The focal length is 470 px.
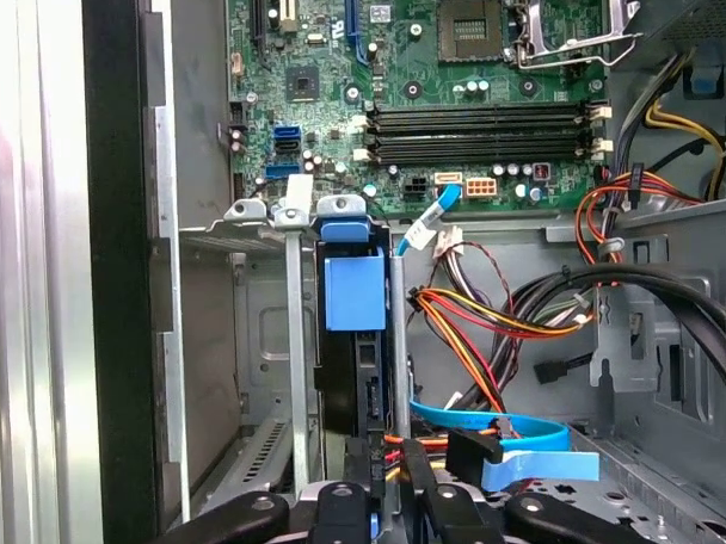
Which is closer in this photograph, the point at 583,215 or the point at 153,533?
the point at 153,533

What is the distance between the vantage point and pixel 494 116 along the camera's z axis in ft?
0.99

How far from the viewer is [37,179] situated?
326 millimetres

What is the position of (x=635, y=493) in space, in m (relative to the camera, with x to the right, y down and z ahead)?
(0.131, 0.106, 0.224)

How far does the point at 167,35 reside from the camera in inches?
6.22

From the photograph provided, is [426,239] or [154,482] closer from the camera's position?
[154,482]

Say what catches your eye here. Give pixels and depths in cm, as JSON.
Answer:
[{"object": "disk", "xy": [355, 345], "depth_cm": 17.2}]

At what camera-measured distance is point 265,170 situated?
0.30m

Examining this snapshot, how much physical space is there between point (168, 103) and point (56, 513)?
12.64 inches

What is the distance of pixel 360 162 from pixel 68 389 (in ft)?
0.85

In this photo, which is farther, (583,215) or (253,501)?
(583,215)

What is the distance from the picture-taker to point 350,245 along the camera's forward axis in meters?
0.17

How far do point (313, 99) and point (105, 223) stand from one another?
0.19 metres

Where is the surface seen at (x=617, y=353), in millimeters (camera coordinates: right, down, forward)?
(143, 46, 264)

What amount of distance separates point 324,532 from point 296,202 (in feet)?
0.59

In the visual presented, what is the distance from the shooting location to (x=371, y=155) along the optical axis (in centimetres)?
29.3

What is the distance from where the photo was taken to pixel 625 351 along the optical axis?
0.26 metres

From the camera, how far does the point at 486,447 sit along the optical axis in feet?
0.41
